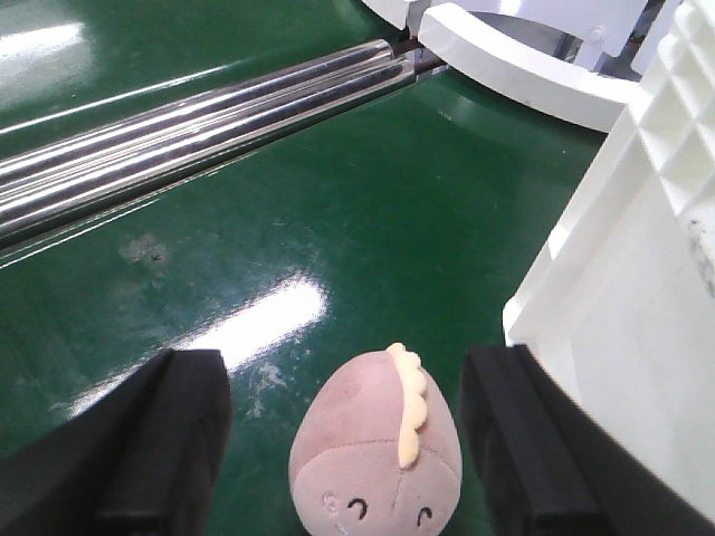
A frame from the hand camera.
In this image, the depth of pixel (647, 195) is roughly 24.5 cm.
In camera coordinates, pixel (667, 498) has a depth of 7.0 cm.
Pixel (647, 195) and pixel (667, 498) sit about 20.5 cm from each other.
